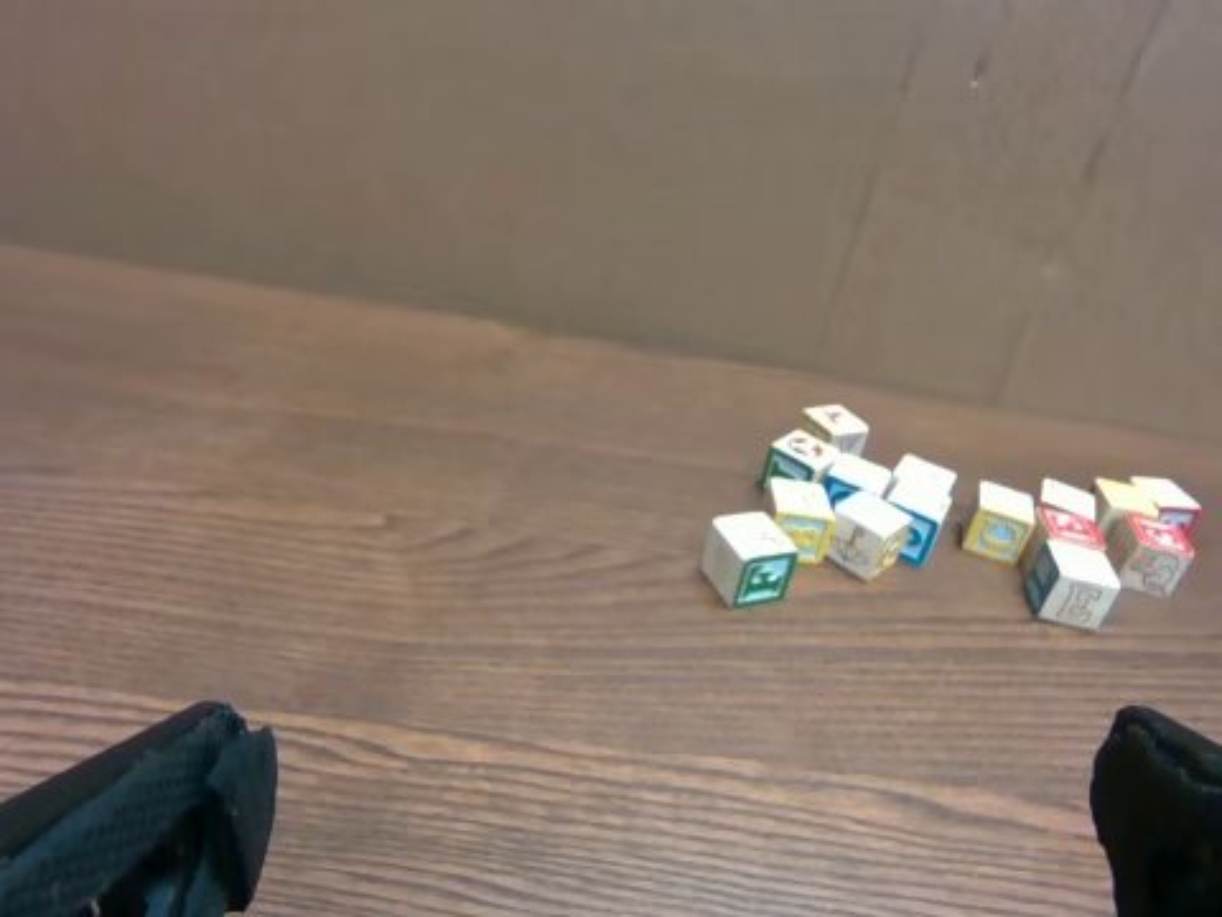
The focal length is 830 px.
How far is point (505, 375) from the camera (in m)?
0.537
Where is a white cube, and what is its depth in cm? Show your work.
Position in the image: (869, 531)
Edge pixels: (846, 566), (884, 503)
Apparent size = √((884 - 846)² + (566 - 503)²) = 74 px
Physical size ≈ 3.7 cm
Depth = focal length × physical size / apparent size = 830 × 3.7 / 74 = 41.5 cm
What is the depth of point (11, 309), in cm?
49.4
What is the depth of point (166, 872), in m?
0.085
